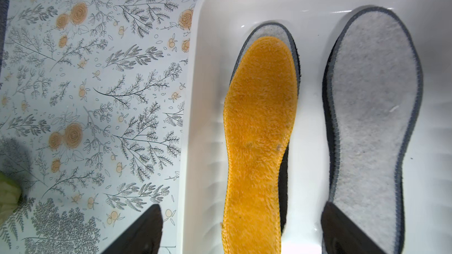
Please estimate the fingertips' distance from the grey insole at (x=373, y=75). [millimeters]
Roughly 180 mm
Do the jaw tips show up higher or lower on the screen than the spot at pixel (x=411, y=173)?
Lower
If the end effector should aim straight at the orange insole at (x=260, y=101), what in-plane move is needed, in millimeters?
21 mm to the right / 4 mm up
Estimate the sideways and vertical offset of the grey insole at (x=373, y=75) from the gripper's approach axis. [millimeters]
132 mm to the right / 32 mm up
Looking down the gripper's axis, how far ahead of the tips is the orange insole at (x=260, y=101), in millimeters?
Roughly 121 mm
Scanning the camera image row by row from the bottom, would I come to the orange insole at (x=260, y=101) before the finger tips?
No
